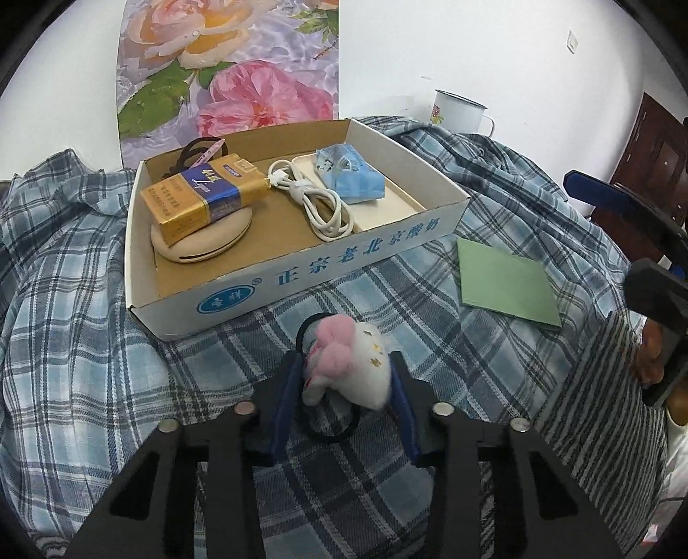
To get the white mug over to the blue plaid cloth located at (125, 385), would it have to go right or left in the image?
left
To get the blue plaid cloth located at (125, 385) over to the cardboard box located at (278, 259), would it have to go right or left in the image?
right
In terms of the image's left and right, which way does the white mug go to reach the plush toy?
left
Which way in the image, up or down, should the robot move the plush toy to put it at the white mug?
up
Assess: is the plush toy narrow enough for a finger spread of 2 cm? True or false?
false
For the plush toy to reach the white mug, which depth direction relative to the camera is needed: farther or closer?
farther
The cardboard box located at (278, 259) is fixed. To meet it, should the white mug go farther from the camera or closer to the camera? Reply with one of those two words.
closer
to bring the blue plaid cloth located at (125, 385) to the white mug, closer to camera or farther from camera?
farther
